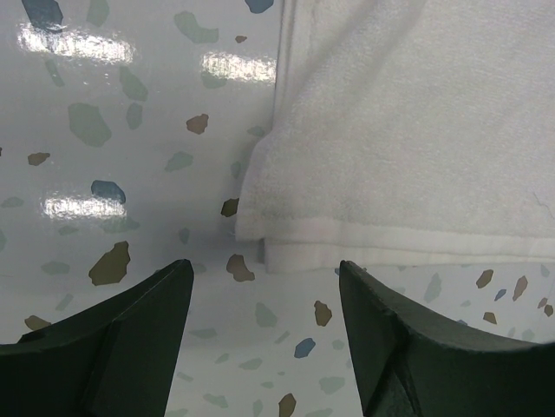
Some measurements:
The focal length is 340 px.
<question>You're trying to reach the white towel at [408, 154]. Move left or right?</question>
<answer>right</answer>
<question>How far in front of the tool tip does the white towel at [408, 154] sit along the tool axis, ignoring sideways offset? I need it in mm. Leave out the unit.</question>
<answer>71</answer>
